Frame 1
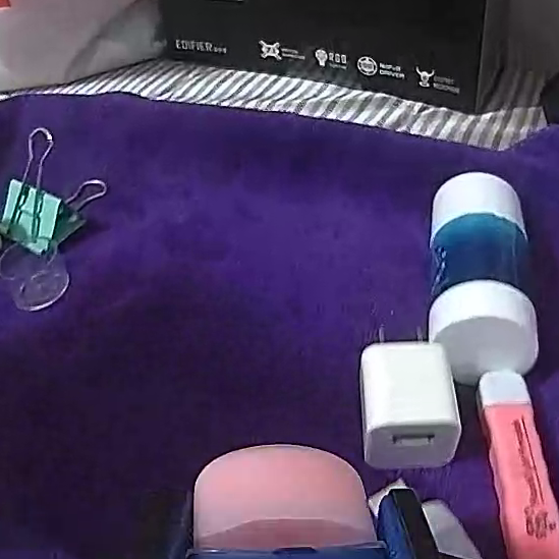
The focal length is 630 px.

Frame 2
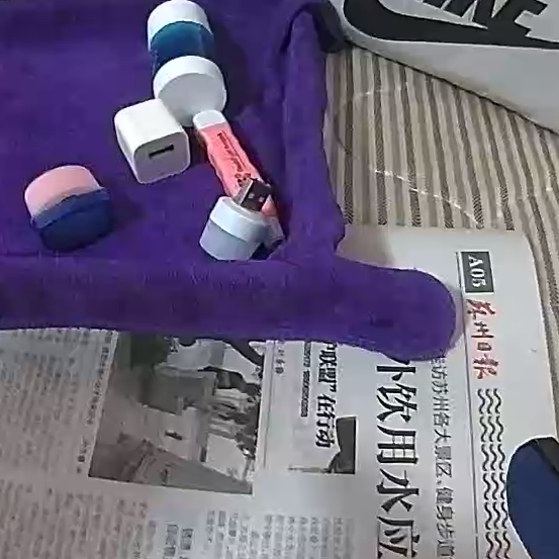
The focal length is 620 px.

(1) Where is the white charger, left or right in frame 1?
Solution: right
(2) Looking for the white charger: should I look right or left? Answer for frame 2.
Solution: left
